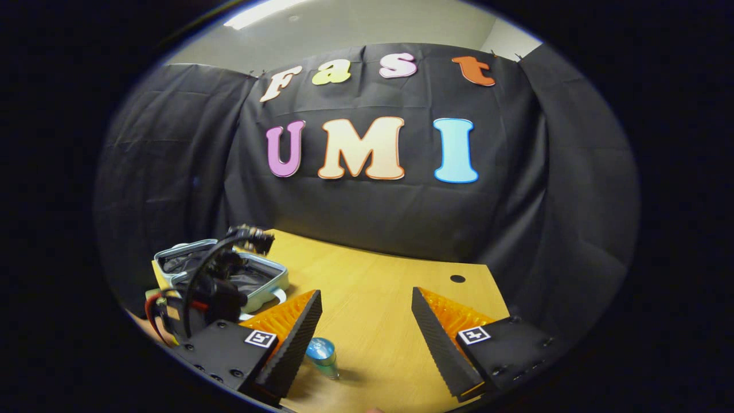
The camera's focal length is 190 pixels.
I want to know how far pixel (x=288, y=235) is from the camera. Report lengths in cm. Just the number. -> 86.2
Estimate depth: pixel (x=210, y=200). Report lengths in cm. Just the number. -> 81.8
Need the farther of pixel (x=302, y=193) and pixel (x=357, y=283) from the camera. -> pixel (x=302, y=193)
Check: pixel (x=256, y=129) nearer than 50 centimeters to camera? Reply YES or NO. -> NO
